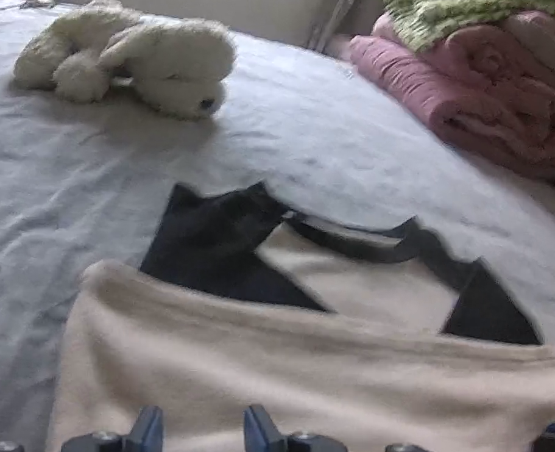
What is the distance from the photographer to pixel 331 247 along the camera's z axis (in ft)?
1.131

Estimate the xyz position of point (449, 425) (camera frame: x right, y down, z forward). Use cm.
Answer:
(9.7, 10.1, 21.7)

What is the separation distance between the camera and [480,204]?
0.645 m

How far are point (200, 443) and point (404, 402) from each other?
0.118 meters

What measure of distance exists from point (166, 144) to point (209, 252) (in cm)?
19.7

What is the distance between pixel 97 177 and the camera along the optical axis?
0.341 meters

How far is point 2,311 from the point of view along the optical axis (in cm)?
19.5

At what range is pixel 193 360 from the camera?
0.191 meters

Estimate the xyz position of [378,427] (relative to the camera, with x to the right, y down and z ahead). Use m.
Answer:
(0.048, 0.087, 0.187)

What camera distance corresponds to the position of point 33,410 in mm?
157

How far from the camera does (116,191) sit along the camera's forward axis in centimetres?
33.3

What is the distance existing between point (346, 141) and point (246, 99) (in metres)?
0.162

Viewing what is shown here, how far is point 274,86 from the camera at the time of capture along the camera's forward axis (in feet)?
2.708

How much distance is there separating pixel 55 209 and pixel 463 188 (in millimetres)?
597

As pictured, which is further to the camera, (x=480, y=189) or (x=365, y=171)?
(x=480, y=189)

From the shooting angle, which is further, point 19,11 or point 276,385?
point 19,11

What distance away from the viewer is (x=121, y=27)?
0.526 meters

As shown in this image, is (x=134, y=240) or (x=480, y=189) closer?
(x=134, y=240)

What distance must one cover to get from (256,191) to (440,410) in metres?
0.214

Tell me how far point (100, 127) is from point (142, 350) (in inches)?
12.33

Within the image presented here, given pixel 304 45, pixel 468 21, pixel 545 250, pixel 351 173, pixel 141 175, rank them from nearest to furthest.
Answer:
pixel 141 175 < pixel 351 173 < pixel 545 250 < pixel 468 21 < pixel 304 45

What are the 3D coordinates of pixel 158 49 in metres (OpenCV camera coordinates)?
(-0.127, -0.207, 0.484)

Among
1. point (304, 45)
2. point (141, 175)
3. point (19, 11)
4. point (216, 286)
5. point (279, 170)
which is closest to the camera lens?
point (216, 286)
